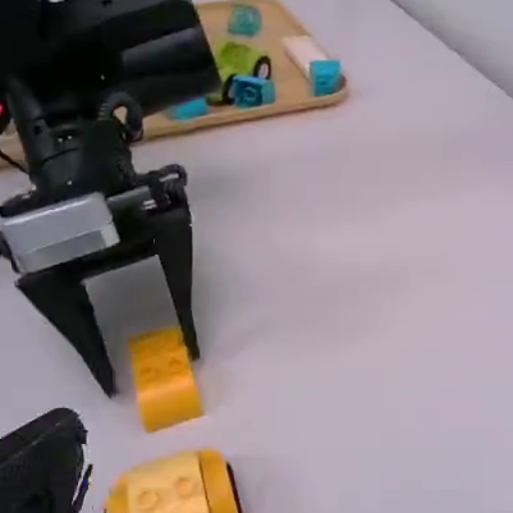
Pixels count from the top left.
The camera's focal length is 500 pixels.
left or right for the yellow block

left

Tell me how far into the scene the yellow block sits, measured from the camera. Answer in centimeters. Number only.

27.4

